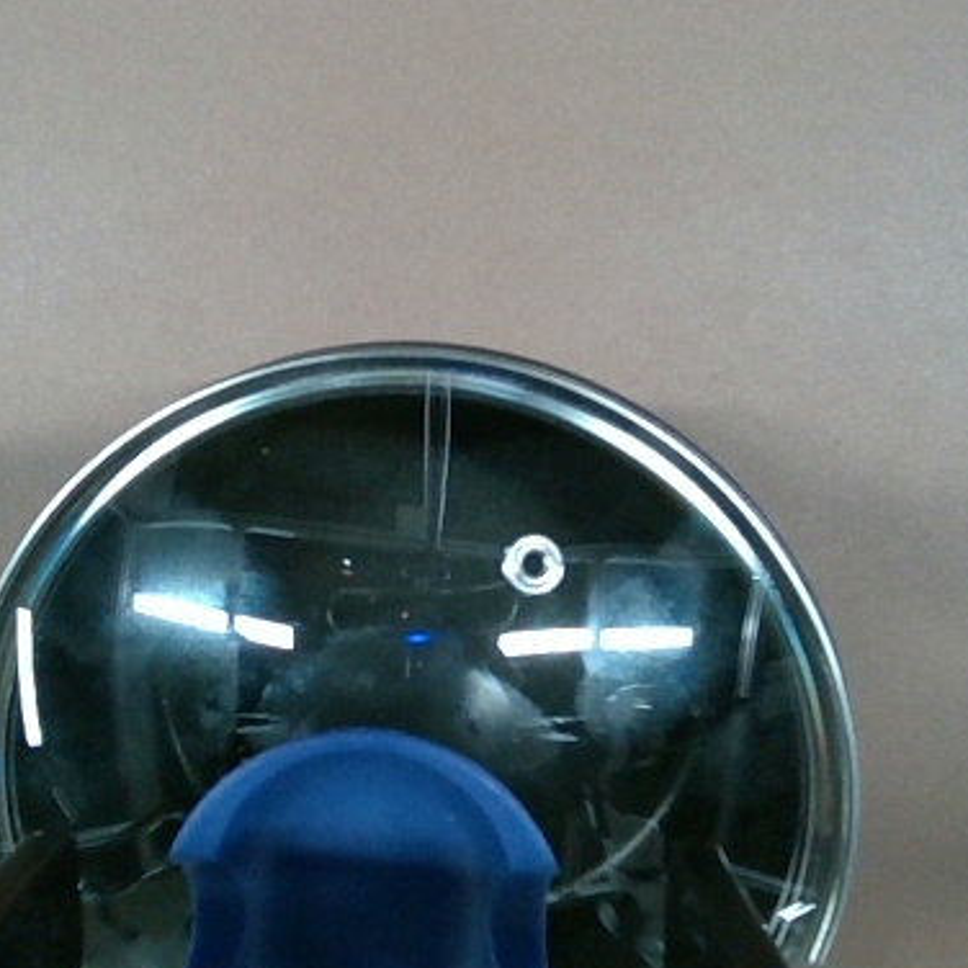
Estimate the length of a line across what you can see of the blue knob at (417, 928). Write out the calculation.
Physical span ≈ 5.2 cm
Edges: (191, 928), (547, 928)
Span in the image = 547 - 191 = 356 px
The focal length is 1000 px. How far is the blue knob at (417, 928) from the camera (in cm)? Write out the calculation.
Depth = focal length · physical span / span in the image = 1000 · 5.2 / 356 = 14.6 cm
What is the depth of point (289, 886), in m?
0.148
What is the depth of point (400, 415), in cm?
19.1
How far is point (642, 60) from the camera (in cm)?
25.1
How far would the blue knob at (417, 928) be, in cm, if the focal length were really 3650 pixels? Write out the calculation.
Depth = focal length · physical span / span in the image = 3650 · 5.2 / 356 = 53.3 cm
